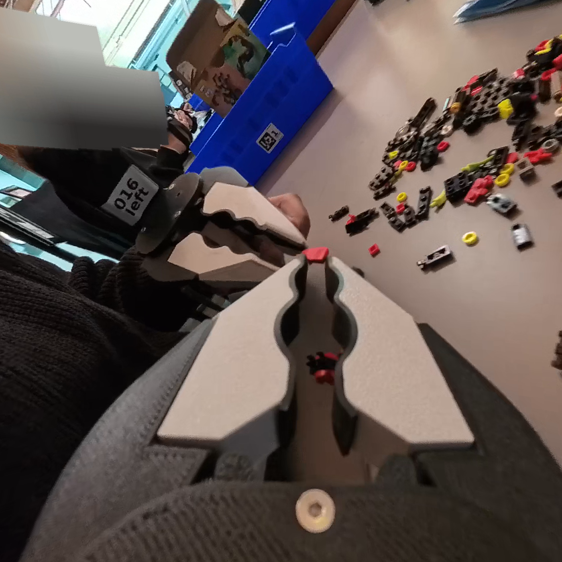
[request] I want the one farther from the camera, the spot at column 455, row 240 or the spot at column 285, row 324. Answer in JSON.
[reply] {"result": "spot at column 455, row 240"}
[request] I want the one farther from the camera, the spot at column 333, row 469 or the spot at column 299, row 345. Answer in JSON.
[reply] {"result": "spot at column 299, row 345"}
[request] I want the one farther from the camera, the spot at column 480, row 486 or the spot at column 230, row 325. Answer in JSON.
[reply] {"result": "spot at column 230, row 325"}
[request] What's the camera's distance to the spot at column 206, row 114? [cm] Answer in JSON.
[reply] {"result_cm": 108.7}
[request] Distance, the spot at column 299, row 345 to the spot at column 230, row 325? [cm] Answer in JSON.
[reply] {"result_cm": 18.3}
